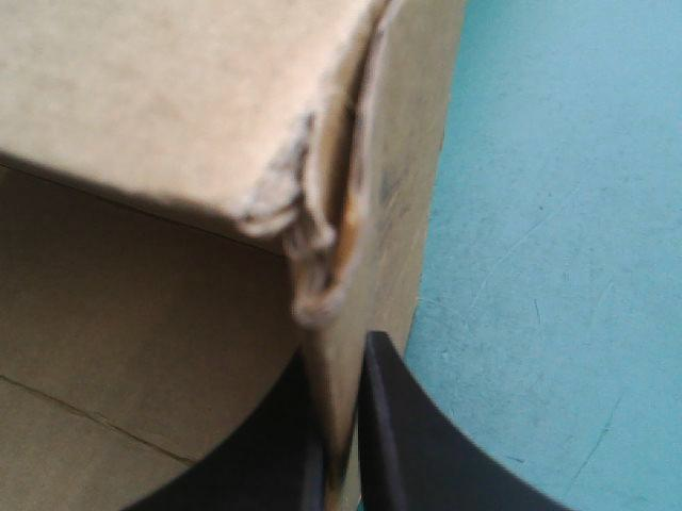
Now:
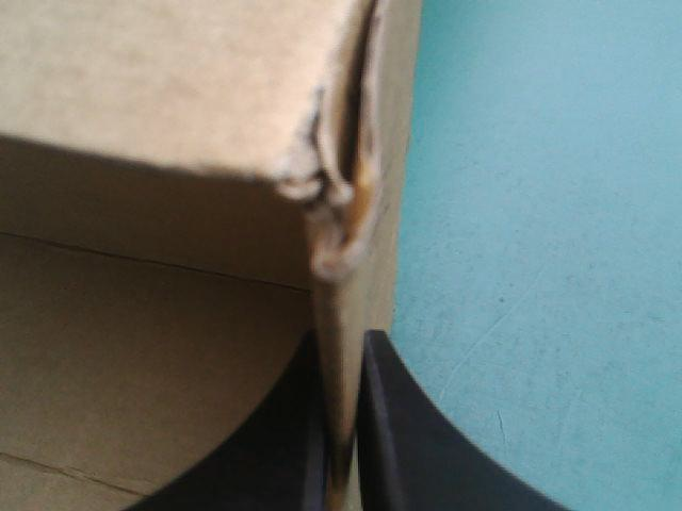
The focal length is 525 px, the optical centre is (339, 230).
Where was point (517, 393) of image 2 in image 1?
[553, 284]
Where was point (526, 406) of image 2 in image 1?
[561, 295]
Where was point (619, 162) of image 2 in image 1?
[657, 89]
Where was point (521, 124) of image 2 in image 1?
[563, 55]
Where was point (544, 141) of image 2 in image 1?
[585, 70]
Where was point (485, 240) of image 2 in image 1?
[526, 156]
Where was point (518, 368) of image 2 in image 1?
[554, 264]
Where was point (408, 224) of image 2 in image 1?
[454, 142]
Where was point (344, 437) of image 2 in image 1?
on the gripper
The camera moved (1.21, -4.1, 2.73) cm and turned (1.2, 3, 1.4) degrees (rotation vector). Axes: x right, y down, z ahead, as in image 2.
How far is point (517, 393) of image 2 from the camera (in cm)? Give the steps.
Match in image 1: (553, 284)
Lens distortion: small
Corrected for the turn = (553, 284) rotated by (-1.2, -3, -1.4) degrees = (523, 289)
Shift in y = 289 - 393 = -104 px
Pixels from centre = 289 - 230 = 59 px
Depth = (focal length * move down - pixels from centre * move ahead) / shift = (525 * (-4.1) - 59 * 2.73) / (-104) = (-2152.5 - 161.07) / (-104) = -2313.57 / (-104) = 22.2 cm
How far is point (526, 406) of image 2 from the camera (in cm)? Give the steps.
Match in image 1: (561, 295)
Lens distortion: small
Corrected for the turn = (561, 295) rotated by (-1.2, -3, -1.4) degrees = (531, 300)
Shift in y = 300 - 406 = -106 px
Pixels from centre = 300 - 230 = 70 px
Depth = (focal length * move down - pixels from centre * move ahead) / shift = (525 * (-4.1) - 70 * 2.73) / (-106) = (-2152.5 - 191.1) / (-106) = -2343.6 / (-106) = 22.1 cm
